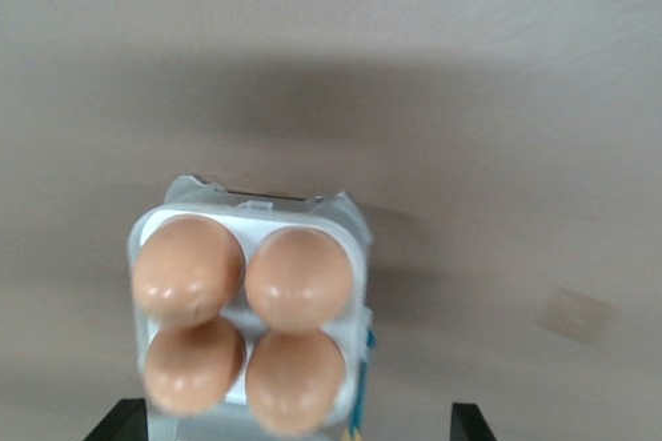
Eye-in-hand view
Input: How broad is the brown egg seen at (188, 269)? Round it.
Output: Around 0.04 m.
